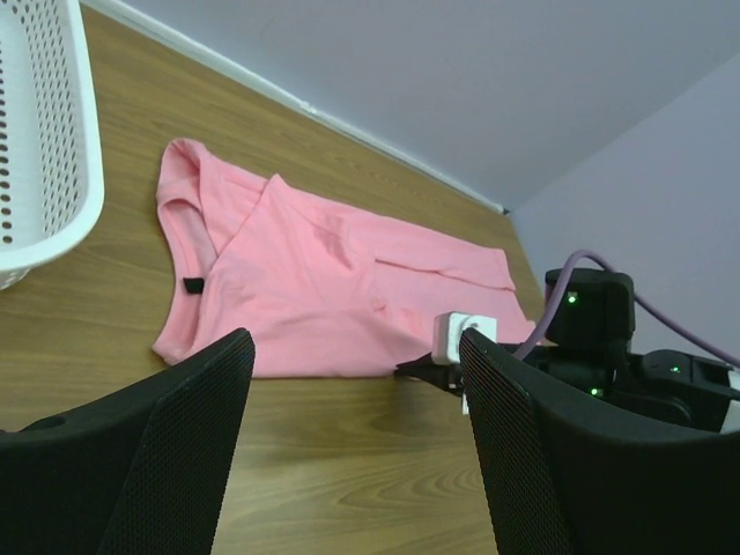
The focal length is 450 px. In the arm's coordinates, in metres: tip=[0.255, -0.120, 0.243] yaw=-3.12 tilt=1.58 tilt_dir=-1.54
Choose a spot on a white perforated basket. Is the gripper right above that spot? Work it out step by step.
White perforated basket: pixel (50, 139)
Going straight down, the gripper lands at: (132, 490)
Error right in the image ~ -0.143 m
Error up in the image ~ 0.218 m
Image right, in the arm's axes = (cos(yaw), sin(yaw)) = (cos(-3.12), sin(-3.12)) = (-1.000, -0.022)
Image up, in the arm's axes = (-sin(yaw), cos(yaw)) = (0.022, -1.000)
Move = error right * image right + error up * image up = -0.143 * (-1.000, -0.022) + 0.218 * (0.022, -1.000) = (0.148, -0.215) m
Target = tip + move = (0.255, -0.120) + (0.148, -0.215) = (0.403, -0.335) m
Length of the move = sqrt(0.148**2 + (-0.215)**2) = 0.261 m
Lined up (within 0.02 m)? 0.261 >= 0.02, so no
